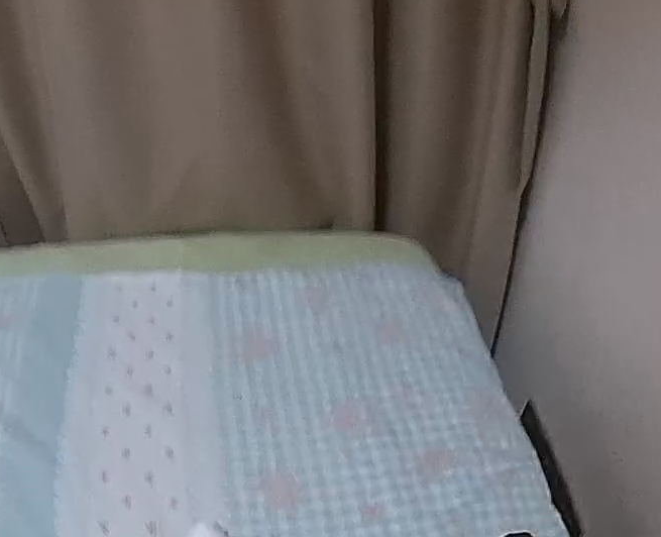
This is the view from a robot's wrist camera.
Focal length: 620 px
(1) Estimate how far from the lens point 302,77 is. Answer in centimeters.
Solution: approx. 86.7 centimeters
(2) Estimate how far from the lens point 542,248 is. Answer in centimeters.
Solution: approx. 90.3 centimeters
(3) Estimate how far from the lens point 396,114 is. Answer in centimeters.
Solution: approx. 93.6 centimeters
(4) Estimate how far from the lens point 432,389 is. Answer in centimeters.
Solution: approx. 72.3 centimeters
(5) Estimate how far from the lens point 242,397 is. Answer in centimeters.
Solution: approx. 68.8 centimeters
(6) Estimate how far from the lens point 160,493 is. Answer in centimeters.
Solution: approx. 57.9 centimeters
